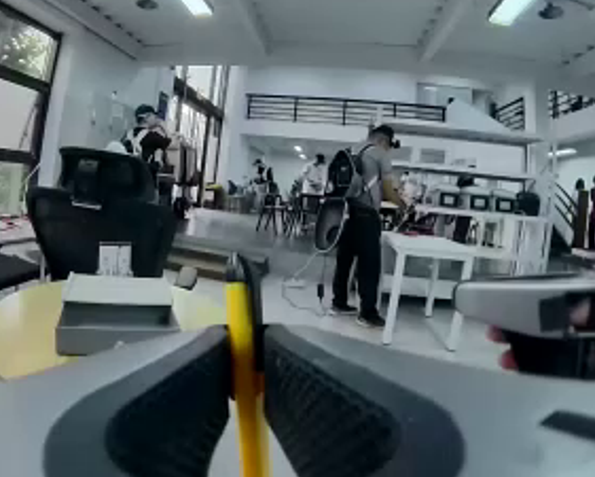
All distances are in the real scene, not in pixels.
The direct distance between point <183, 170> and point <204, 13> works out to 260.2 centimetres.
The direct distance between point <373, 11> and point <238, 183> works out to 302.2 centimetres.
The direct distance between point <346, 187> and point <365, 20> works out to 189.5 centimetres.
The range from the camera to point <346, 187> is 250.0 centimetres.
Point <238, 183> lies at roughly 475.0 centimetres from the camera.
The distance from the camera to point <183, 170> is 446.5 centimetres.
